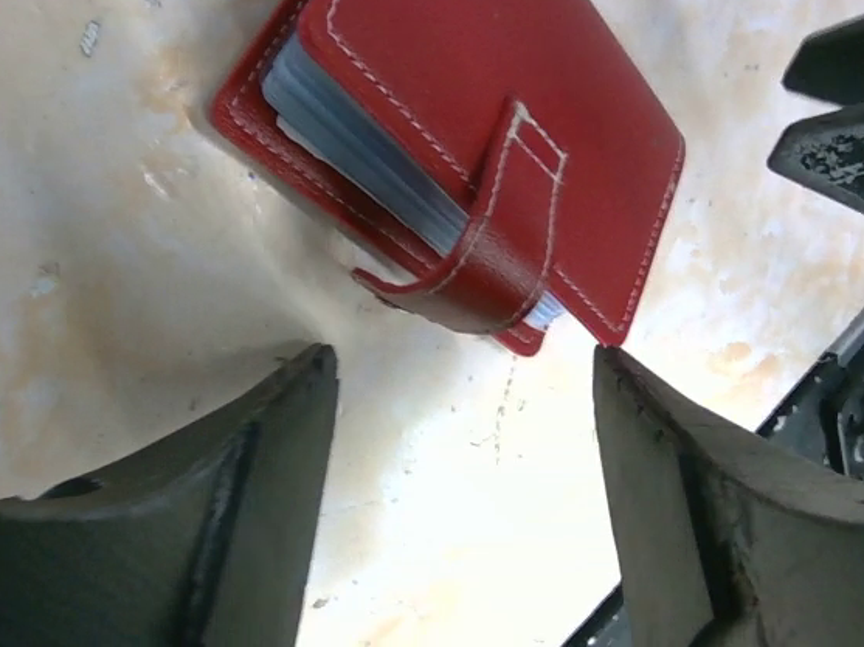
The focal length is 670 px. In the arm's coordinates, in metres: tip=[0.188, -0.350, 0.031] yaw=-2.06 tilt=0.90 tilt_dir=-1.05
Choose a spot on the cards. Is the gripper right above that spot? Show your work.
Cards: pixel (360, 160)
Going straight down, the gripper lands at: (413, 342)
Gap right in the image ≈ -0.023 m
Gap up in the image ≈ 0.044 m
Image right, in the arm's axes = (cos(yaw), sin(yaw)) = (cos(-2.06), sin(-2.06)) = (-0.470, -0.883)
Image up, in the arm's axes = (-sin(yaw), cos(yaw)) = (0.883, -0.470)
Move = gap right × image right + gap up × image up = -0.023 × (-0.470, -0.883) + 0.044 × (0.883, -0.470) = (0.050, 0.000) m
Goal = tip + move = (0.188, -0.350) + (0.050, 0.000) = (0.238, -0.350) m
Distance to move = √(0.050² + 0.000²) = 0.050 m
Lined up (within 0.02 m)? 0.050 ≥ 0.02, so no
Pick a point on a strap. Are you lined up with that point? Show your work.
Strap: pixel (500, 236)
Going straight down, the gripper lands at: (413, 342)
Gap right in the image ≈ -0.007 m (measured parallel to the ground, though from here the point appears right of the landing spot)
Gap up in the image ≈ 0.030 m
Image right, in the arm's axes = (cos(yaw), sin(yaw)) = (cos(-2.06), sin(-2.06)) = (-0.470, -0.883)
Image up, in the arm's axes = (-sin(yaw), cos(yaw)) = (0.883, -0.470)
Move = gap right × image right + gap up × image up = -0.007 × (-0.470, -0.883) + 0.030 × (0.883, -0.470) = (0.030, -0.008) m
Goal = tip + move = (0.188, -0.350) + (0.030, -0.008) = (0.218, -0.358) m
Distance to move = √(0.030² + (-0.008)²) = 0.031 m
Lined up (within 0.02 m)? 0.031 ≥ 0.02, so no
